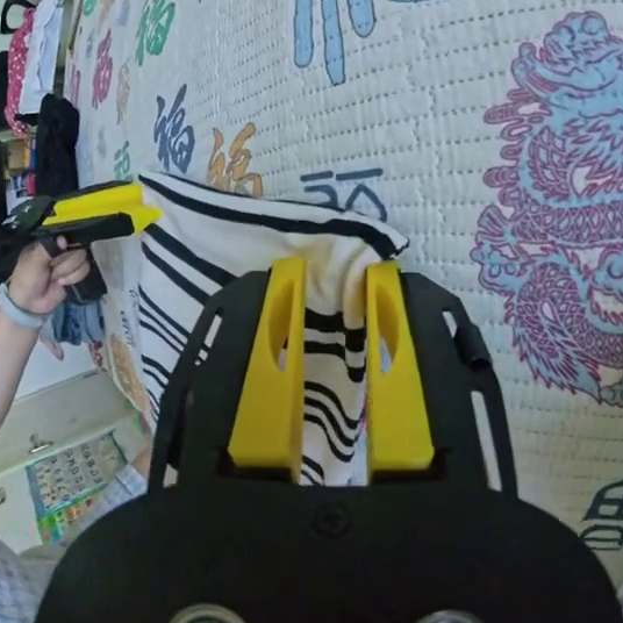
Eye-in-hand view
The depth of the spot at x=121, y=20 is 30.0 centimeters.
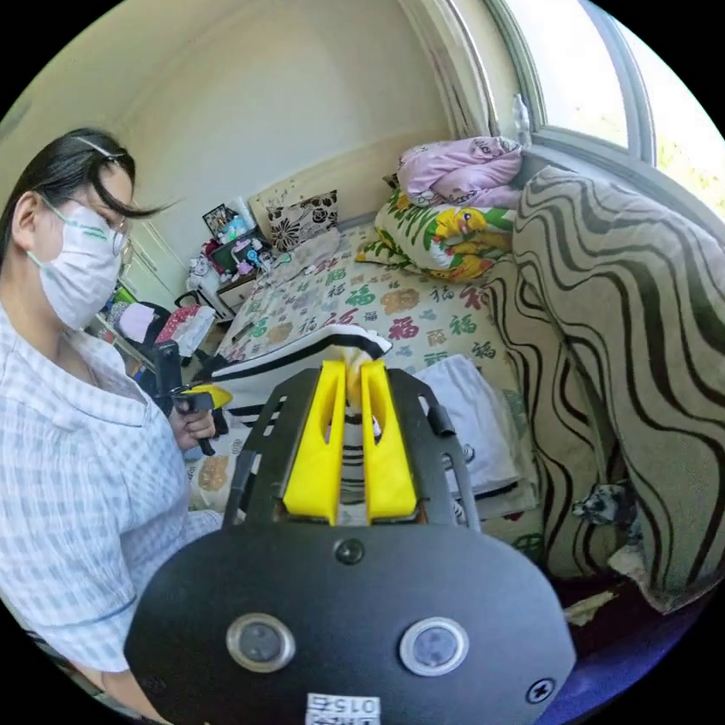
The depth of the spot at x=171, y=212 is 182.6 centimeters.
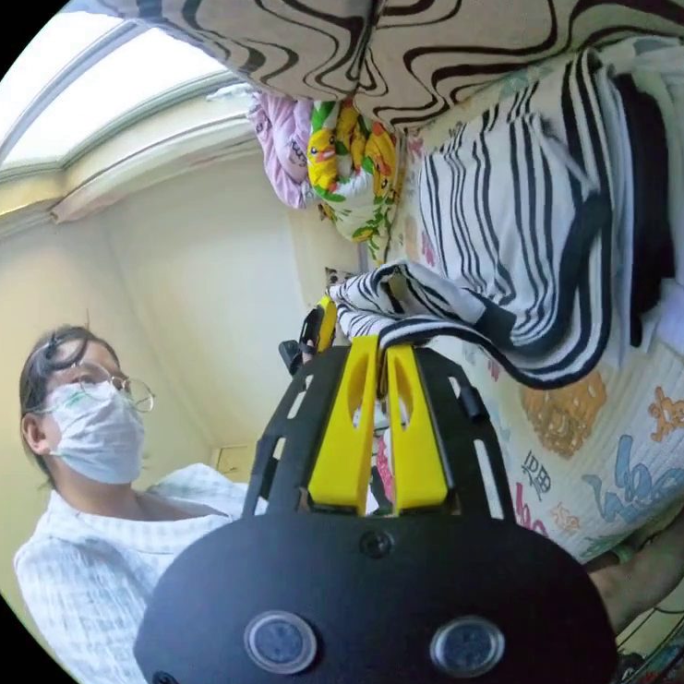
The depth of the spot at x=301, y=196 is 108.2 centimeters.
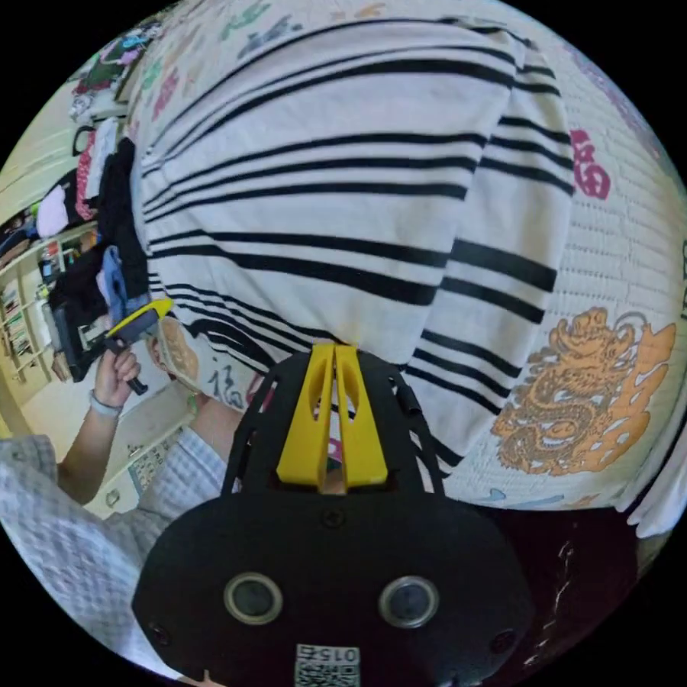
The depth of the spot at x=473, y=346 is 12.4 centimeters.
